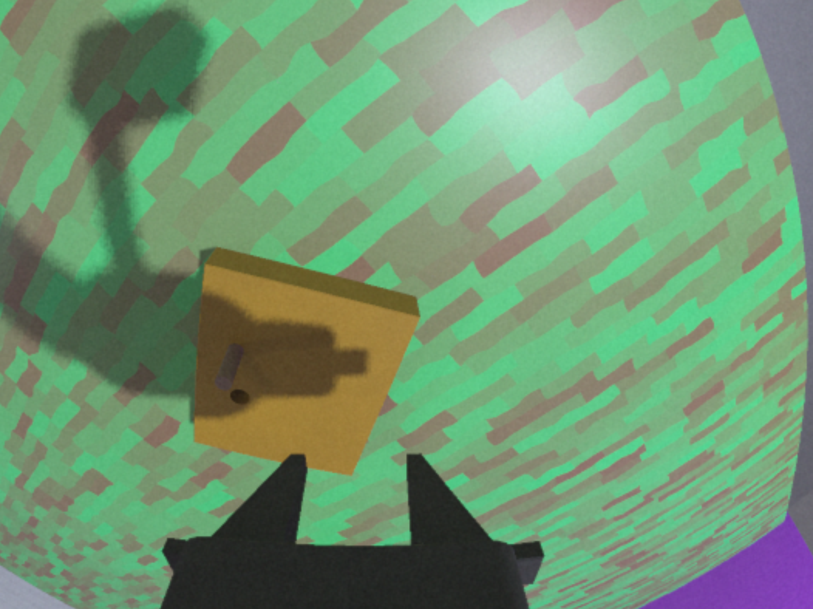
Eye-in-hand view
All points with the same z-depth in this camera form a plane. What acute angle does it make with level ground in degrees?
31
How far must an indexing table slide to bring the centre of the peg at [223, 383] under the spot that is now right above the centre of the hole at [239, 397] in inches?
1.1
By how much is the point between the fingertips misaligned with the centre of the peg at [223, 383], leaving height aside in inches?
2.1
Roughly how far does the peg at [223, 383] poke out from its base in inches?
0.9
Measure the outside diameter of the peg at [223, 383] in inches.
0.3
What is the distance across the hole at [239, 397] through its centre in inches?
0.4
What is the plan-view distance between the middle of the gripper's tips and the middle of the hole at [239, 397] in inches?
2.5
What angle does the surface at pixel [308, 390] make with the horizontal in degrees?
0
